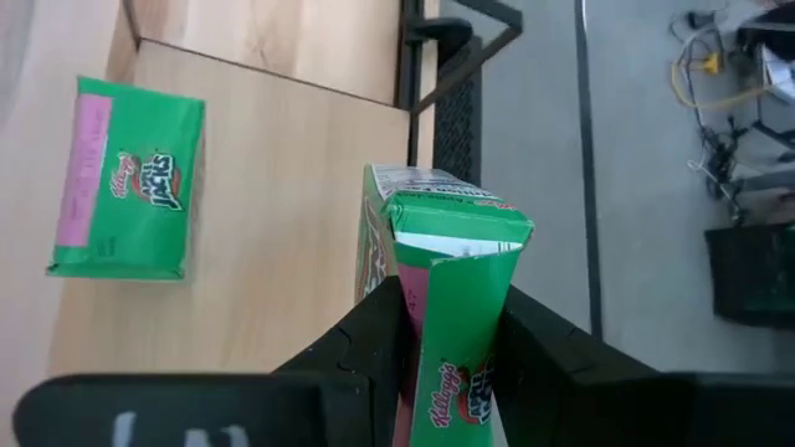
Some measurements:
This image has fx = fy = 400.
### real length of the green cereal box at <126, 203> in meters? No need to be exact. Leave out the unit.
0.07

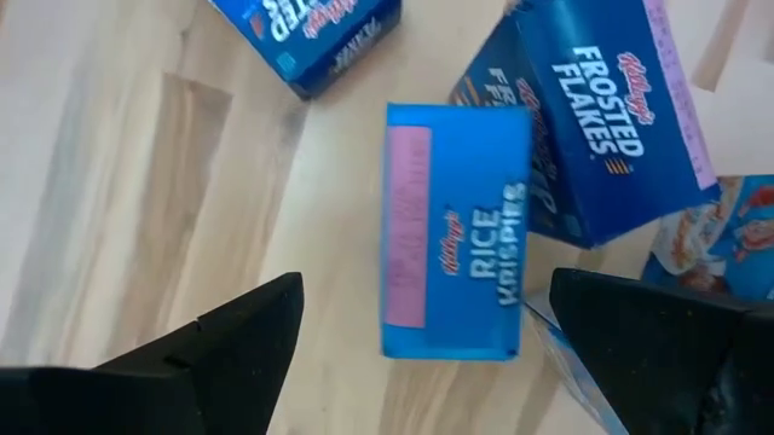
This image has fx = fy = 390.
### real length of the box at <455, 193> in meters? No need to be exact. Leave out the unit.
0.07

